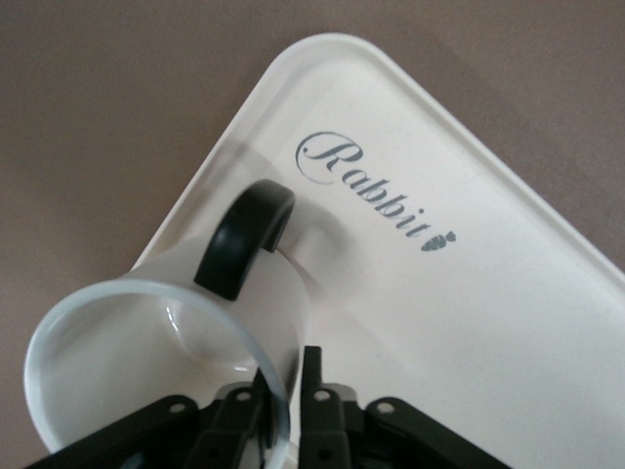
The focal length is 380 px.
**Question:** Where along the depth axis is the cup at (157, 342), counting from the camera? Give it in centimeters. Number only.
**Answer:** 18.5

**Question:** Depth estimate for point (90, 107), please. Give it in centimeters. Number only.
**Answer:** 18.9

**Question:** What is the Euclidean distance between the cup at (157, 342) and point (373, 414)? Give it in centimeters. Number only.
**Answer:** 12.2

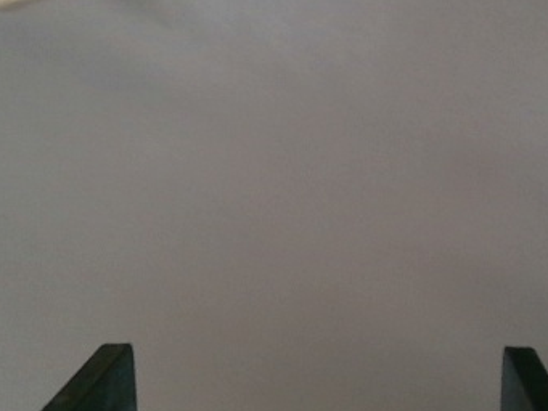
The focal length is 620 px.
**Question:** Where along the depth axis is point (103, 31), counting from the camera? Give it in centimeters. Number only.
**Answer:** 50.7

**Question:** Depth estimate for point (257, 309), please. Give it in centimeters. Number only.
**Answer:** 52.4

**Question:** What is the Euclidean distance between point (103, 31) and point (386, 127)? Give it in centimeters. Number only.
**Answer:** 23.8

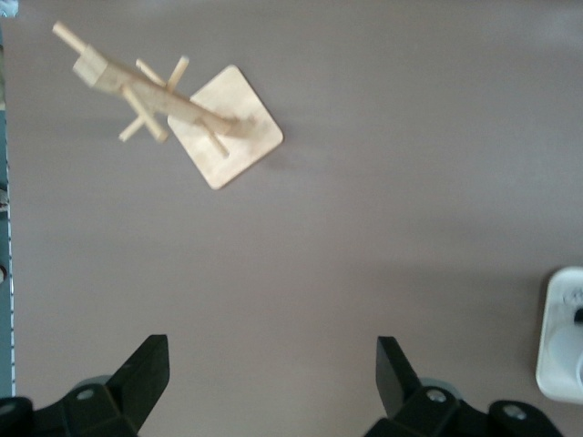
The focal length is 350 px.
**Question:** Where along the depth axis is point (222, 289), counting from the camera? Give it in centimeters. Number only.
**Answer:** 66.7

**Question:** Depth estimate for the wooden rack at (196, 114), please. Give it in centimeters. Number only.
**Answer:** 48.7

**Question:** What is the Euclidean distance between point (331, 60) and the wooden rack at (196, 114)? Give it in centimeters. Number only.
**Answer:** 26.0

